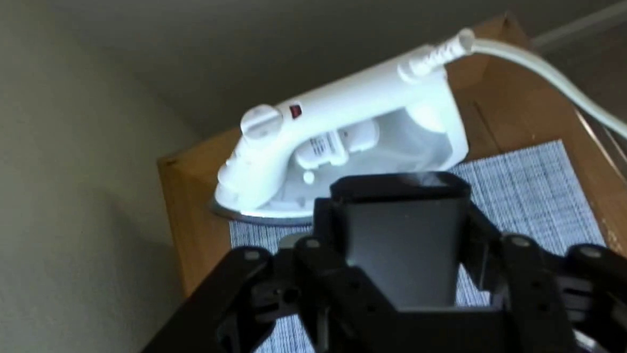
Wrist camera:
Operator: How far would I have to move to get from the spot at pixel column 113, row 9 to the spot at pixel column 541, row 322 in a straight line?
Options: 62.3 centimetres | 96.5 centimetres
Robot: 62.3 centimetres
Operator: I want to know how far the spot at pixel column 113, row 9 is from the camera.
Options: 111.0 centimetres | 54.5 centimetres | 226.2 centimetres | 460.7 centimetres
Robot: 54.5 centimetres
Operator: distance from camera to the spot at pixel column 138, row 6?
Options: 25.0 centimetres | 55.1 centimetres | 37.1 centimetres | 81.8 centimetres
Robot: 55.1 centimetres
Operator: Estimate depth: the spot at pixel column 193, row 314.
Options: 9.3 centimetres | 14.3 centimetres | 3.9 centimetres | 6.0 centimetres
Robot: 9.3 centimetres
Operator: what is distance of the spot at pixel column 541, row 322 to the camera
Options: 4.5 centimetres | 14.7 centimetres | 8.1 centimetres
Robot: 8.1 centimetres
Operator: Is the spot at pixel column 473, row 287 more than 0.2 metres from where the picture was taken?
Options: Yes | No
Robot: Yes
